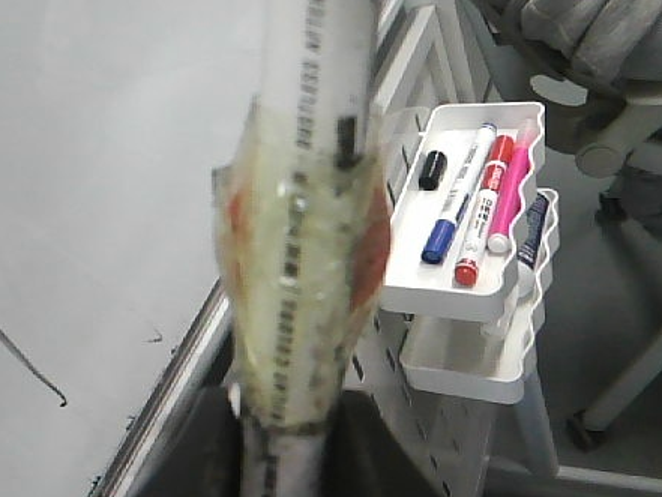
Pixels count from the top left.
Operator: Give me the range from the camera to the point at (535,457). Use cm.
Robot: 104.7 centimeters
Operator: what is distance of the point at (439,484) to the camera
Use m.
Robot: 0.625 meters
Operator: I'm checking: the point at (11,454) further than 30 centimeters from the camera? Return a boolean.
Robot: False
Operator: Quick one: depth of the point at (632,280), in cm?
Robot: 138.0 centimeters
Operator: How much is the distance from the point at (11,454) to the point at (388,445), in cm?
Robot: 16.2 centimeters
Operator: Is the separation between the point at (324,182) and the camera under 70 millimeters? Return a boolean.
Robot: False
